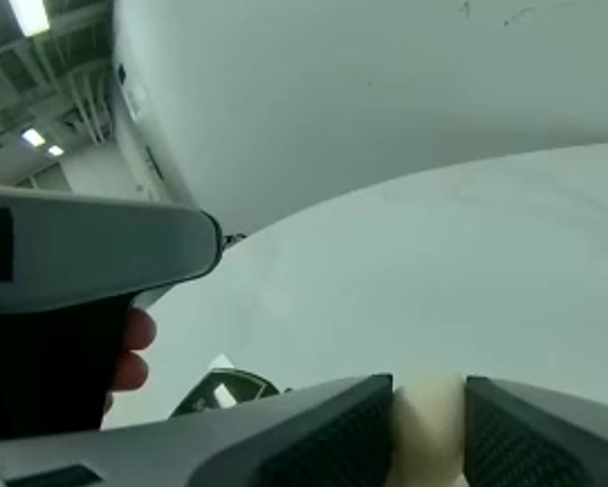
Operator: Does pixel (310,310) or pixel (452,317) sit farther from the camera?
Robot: pixel (310,310)
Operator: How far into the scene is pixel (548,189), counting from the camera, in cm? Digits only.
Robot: 26.5
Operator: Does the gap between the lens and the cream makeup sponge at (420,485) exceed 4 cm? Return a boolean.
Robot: true
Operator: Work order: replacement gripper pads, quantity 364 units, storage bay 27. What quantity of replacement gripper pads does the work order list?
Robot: 364 units
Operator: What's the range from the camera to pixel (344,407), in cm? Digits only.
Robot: 9.2
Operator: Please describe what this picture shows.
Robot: A gripper with dark textured pads holds a pale object above a white surface, with another grey and black device and some fingertips at the left and a room with ceiling lights beyond.
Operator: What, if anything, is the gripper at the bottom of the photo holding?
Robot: It is holding a blurry cream-coloured object between its two dark jaws.
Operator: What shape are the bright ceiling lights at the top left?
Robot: Roughly rectangular
